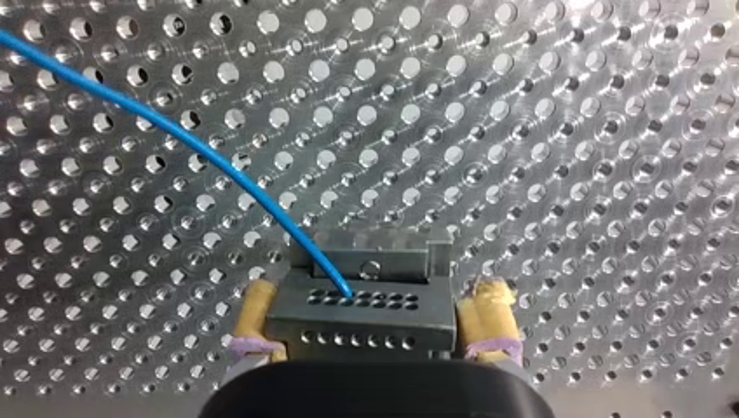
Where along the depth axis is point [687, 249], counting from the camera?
27.9 centimeters
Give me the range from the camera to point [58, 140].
25.3 centimeters
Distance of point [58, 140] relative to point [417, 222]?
17.9 centimeters
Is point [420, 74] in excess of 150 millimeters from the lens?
yes
